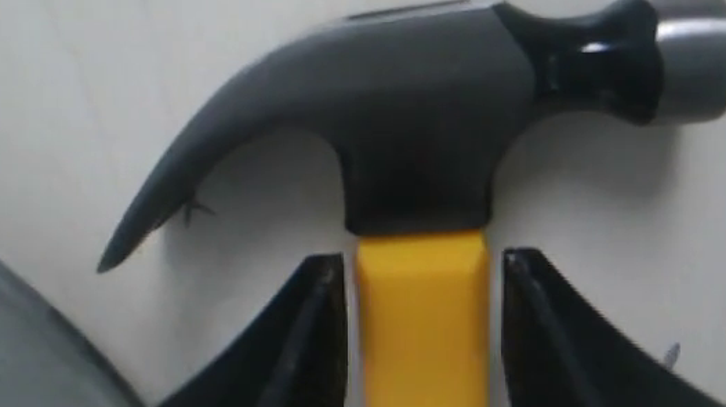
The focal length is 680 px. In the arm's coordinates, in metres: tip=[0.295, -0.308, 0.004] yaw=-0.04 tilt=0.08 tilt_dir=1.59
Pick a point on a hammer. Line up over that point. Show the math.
Hammer: at (420, 95)
Going straight down, the gripper lands at: (422, 302)
Error right in the picture ≈ -0.001 m
Error up in the picture ≈ 0.038 m
Picture right, in the arm's axes = (cos(yaw), sin(yaw)) = (cos(-0.04), sin(-0.04)) = (0.999, -0.040)
Picture up, in the arm's axes = (-sin(yaw), cos(yaw)) = (0.040, 0.999)
Move = error right × picture right + error up × picture up = -0.001 × (0.999, -0.040) + 0.038 × (0.040, 0.999) = (0.001, 0.038) m
New position = tip + move = (0.295, -0.308) + (0.001, 0.038) = (0.296, -0.270) m
Distance to move = √(0.001² + 0.038²) = 0.038 m
Already lined up (within 0.02 m)? 0.038 ≥ 0.02, so no
